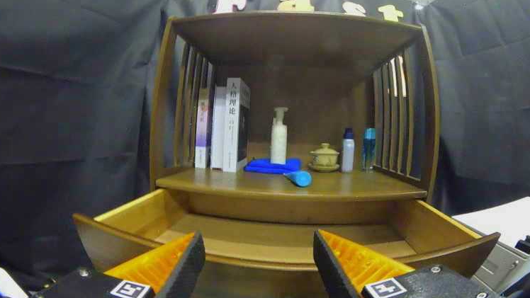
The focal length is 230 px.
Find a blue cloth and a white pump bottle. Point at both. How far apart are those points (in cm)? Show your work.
Blue cloth: at (258, 165), depth ≈ 59.9 cm
White pump bottle: at (280, 132), depth ≈ 62.9 cm
Gap across the image ≈ 11.6 cm
Depth gap = 62.9 - 59.9 = 3.0 cm
Straight-line distance = sqrt(gap across the image^2 + depth gap^2) = sqrt(11.6^2 + 3.0^2) = 12.0 cm
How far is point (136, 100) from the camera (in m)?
0.984
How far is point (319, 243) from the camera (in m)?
0.128
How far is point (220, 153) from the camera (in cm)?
59.1
